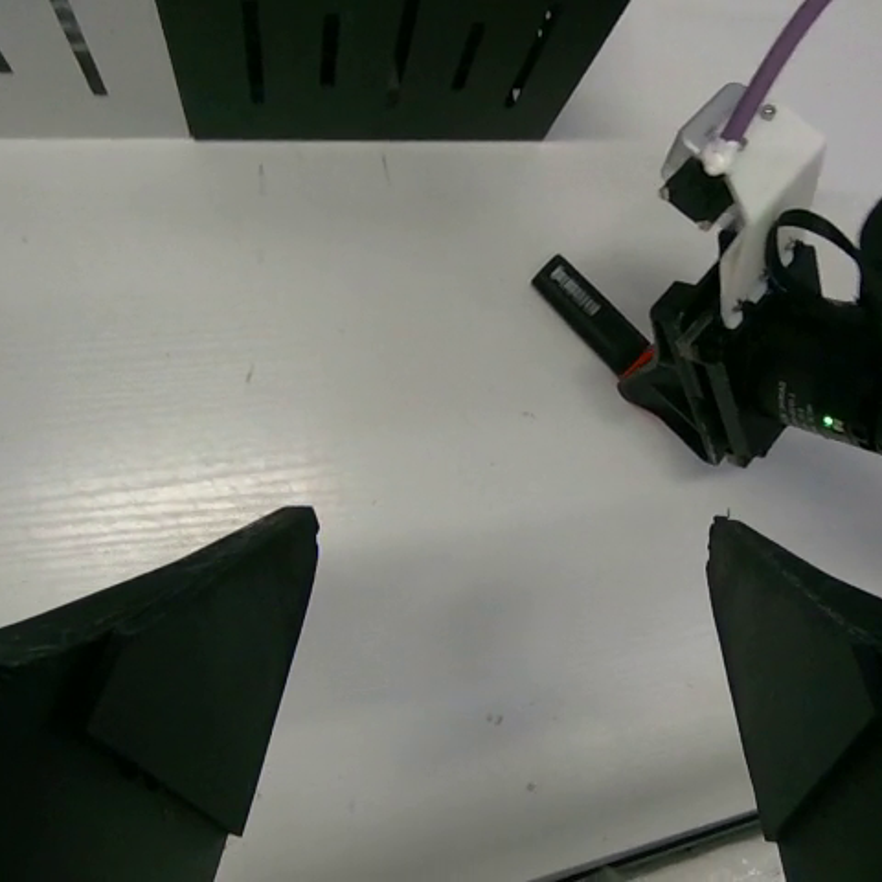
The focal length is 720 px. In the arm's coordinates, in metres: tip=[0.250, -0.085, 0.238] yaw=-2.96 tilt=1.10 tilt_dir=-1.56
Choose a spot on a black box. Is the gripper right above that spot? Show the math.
Black box: pixel (381, 63)
Going straight down, the gripper lands at: (377, 558)
Offset right in the image ≈ -0.019 m
Offset up in the image ≈ 0.217 m
Image right, in the arm's axes = (cos(yaw), sin(yaw)) = (cos(-2.96), sin(-2.96)) = (-0.984, -0.181)
Image up, in the arm's axes = (-sin(yaw), cos(yaw)) = (0.181, -0.984)
Move = offset right · image right + offset up · image up = -0.019 · (-0.984, -0.181) + 0.217 · (0.181, -0.984) = (0.058, -0.210) m
Target = tip + move = (0.250, -0.085) + (0.058, -0.210) = (0.308, -0.295) m
Distance to move = √(0.058² + (-0.210)²) = 0.218 m
Lined up (within 0.02 m)? 0.218 ≥ 0.02, so no
